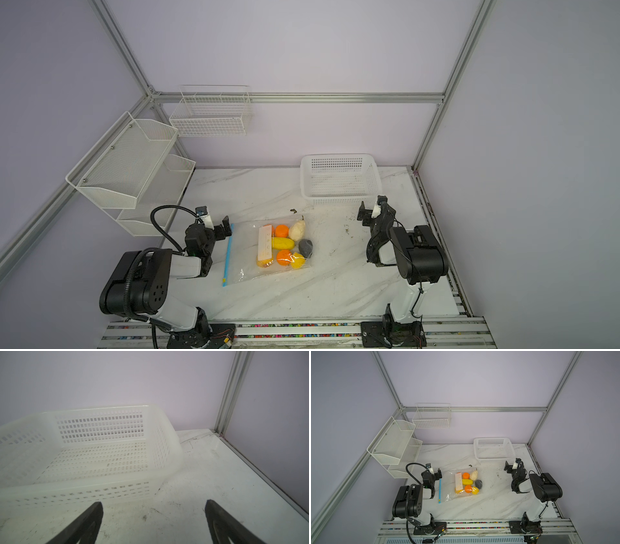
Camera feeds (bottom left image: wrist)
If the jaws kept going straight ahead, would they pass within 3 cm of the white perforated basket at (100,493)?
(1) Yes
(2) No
(2)

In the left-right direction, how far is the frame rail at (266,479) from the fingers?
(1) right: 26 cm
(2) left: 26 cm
(1)

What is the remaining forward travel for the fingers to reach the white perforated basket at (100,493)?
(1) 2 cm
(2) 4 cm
(2)

